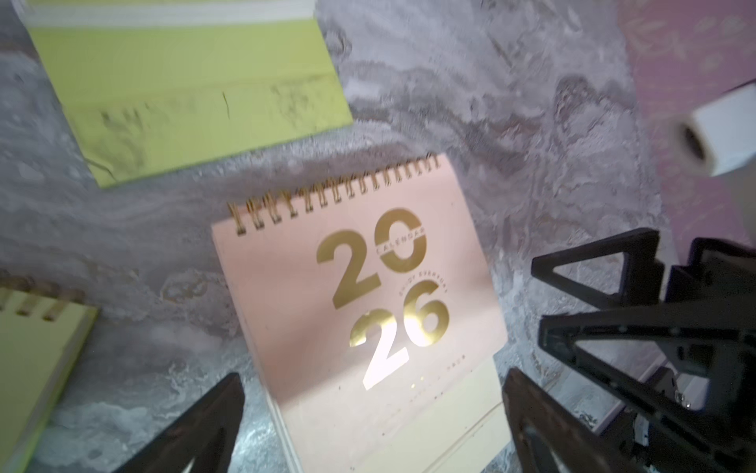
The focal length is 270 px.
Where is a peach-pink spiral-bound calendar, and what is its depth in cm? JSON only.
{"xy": [355, 268], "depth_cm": 14.8}
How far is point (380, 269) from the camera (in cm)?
15.4
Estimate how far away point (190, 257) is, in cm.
15.1
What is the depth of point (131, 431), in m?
0.132
